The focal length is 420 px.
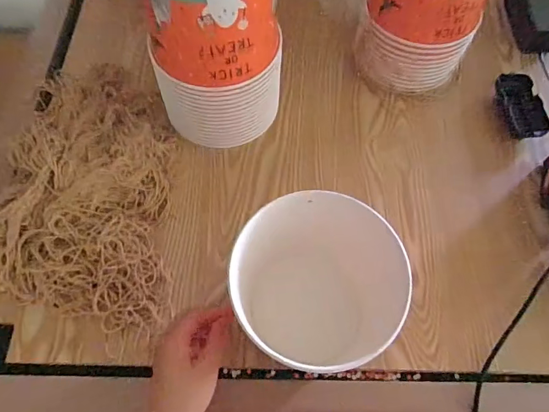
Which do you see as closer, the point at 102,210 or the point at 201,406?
the point at 201,406

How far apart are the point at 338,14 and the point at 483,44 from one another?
0.25 metres

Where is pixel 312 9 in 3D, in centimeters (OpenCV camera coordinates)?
(6.3, -32.3, 68.5)

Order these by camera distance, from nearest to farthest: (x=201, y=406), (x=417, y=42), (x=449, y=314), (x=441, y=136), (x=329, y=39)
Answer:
(x=201, y=406) → (x=449, y=314) → (x=417, y=42) → (x=441, y=136) → (x=329, y=39)

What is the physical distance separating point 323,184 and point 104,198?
0.28 meters

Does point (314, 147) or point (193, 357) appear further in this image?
point (314, 147)

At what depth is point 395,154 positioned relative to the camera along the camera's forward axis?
591 millimetres

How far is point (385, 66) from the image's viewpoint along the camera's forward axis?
615 millimetres

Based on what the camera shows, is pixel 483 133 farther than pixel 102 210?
Yes

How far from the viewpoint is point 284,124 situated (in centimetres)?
61.2

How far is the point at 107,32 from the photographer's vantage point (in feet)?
2.23

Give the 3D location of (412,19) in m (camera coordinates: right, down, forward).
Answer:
(0.178, -0.242, 0.539)

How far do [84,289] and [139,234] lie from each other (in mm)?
84

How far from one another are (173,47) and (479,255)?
0.44 metres

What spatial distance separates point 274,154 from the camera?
58.7 centimetres

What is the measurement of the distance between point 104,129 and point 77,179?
0.09m

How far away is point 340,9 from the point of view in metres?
0.68

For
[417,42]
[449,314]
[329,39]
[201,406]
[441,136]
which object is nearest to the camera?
[201,406]

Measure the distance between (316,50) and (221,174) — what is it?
0.889ft

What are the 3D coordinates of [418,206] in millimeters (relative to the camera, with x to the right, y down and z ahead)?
(190, 1, 552)

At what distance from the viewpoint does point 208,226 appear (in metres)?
0.54

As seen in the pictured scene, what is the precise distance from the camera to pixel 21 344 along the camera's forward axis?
18.38 inches

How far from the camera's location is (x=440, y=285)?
50.6 cm
